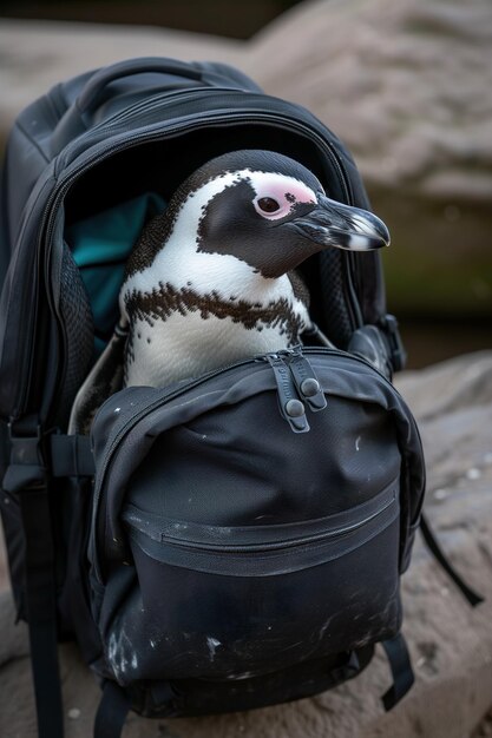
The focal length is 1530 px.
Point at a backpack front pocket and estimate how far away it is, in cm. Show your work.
Position in the image: (248, 524)
Opposite edges: (94, 618), (411, 424)
Apparent size = sqrt((411 - 94)**2 + (618 - 424)**2) = 372 px
Real size ~ 25.1 cm
Distance = focal length * real size / apparent size = 1530 * 25.1 / 372 = 103.2 cm
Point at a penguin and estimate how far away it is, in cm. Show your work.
Position in the image: (223, 272)
Opposite edges: (70, 423), (320, 183)
Apparent size = sqrt((320 - 70)**2 + (423 - 183)**2) = 347 px
Real size ~ 25.4 cm
Distance = focal length * real size / apparent size = 1530 * 25.4 / 347 = 112.0 cm
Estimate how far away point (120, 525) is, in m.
1.051
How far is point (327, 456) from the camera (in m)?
1.022
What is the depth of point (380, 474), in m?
1.051
